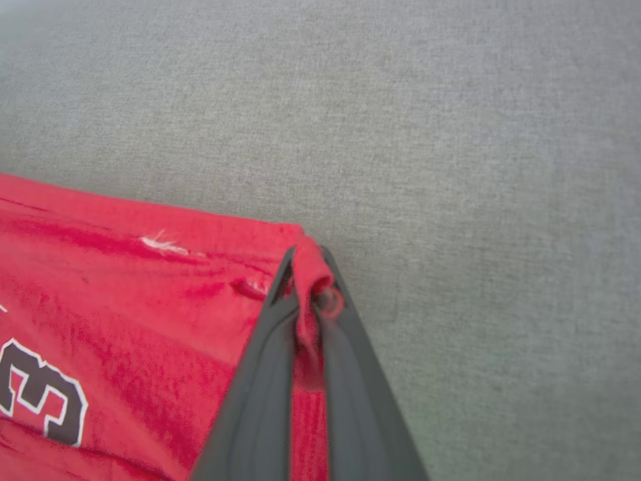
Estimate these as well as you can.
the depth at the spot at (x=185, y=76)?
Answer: The z-distance from the camera to the spot at (x=185, y=76) is 222mm.
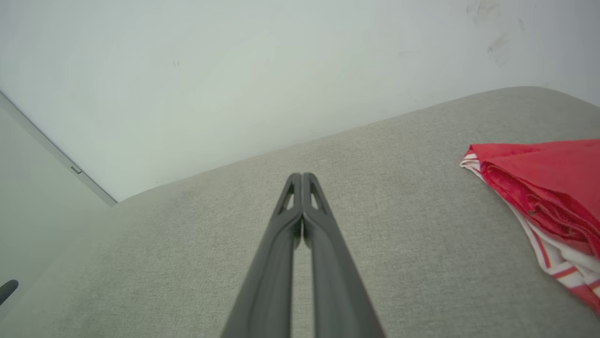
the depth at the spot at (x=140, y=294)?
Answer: The z-distance from the camera to the spot at (x=140, y=294) is 302mm.
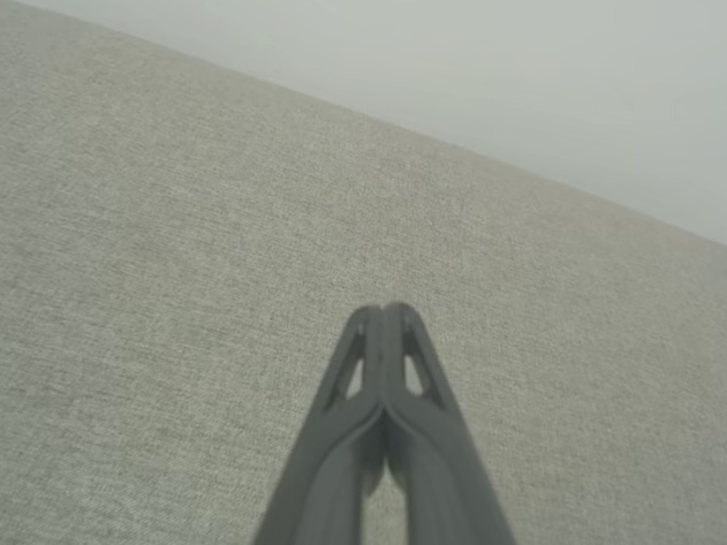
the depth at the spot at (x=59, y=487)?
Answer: The z-distance from the camera to the spot at (x=59, y=487) is 175mm.
